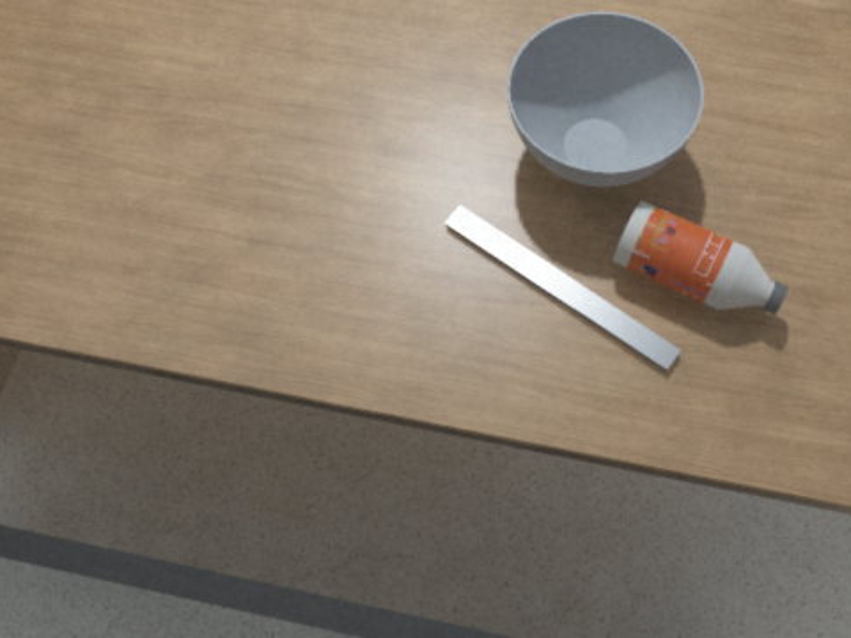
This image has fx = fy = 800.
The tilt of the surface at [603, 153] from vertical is 90°.
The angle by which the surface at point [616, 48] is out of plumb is 25°.
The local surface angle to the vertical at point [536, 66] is 22°.
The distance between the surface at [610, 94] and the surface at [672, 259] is 22.7 cm.
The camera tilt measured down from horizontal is 67°.
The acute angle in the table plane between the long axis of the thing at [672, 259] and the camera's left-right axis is 30°.
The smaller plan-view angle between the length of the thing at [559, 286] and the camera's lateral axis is 39°.
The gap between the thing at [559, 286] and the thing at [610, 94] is 8.0 cm.
